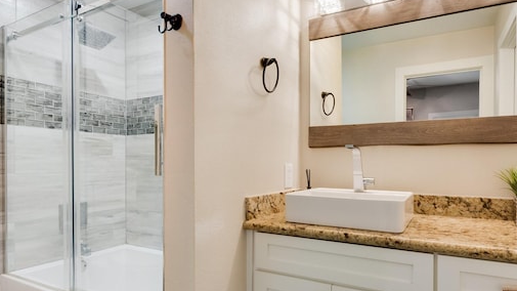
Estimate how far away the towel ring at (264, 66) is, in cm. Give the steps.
Edge pixels: (267, 57), (271, 93)
True size: about 17.5 cm
Size in pixels = sqrt((271 - 267)^2 + (93 - 57)^2) = 36 px
Focal length: about 310 px
Distance = focal length * true size / size in pixels = 310 * 17.5 / 36 = 150.7 cm
